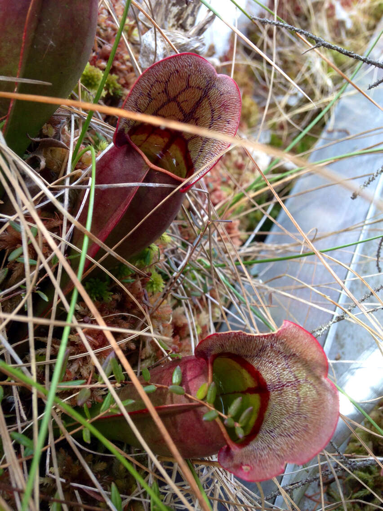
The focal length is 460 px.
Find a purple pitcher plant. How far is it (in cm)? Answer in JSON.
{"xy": [238, 402], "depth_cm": 14.5}
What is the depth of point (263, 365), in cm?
15.5
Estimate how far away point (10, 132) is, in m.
0.17
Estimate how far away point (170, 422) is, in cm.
15.3
